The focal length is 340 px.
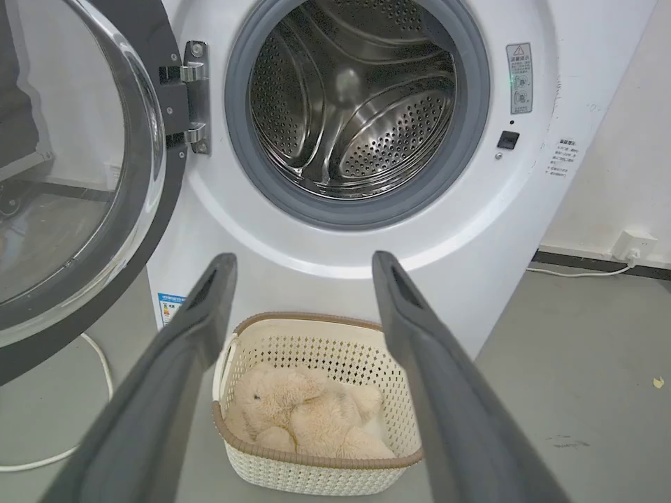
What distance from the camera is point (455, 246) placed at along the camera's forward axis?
529mm

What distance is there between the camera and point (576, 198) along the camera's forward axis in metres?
1.064

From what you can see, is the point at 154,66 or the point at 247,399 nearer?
the point at 154,66

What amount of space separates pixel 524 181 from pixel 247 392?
0.492 metres

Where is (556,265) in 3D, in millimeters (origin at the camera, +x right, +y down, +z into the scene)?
(741, 46, 1186)

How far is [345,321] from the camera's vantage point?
60.8 centimetres

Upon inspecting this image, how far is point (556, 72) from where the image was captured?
0.403 meters

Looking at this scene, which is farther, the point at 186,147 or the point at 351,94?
the point at 351,94

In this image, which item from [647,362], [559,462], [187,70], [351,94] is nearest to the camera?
[187,70]

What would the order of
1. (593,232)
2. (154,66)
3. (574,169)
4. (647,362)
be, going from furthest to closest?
(593,232) → (647,362) → (574,169) → (154,66)

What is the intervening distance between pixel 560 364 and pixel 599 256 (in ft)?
1.814

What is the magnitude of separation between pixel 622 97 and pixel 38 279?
128.1cm

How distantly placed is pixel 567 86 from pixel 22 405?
92.8cm

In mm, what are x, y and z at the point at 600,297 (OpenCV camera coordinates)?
(803, 139, 1074)

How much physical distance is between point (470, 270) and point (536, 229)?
10.8 cm

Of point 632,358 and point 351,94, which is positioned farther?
point 632,358

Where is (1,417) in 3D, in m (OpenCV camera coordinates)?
(-0.547, 0.274, 0.512)

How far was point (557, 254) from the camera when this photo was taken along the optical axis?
1.167m

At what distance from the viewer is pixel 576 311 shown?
0.999 m

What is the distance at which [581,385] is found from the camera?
0.774m

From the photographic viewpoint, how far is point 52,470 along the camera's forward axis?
0.464m

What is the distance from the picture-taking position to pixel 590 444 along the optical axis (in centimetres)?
65.7

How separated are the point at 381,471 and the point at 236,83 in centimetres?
52.7
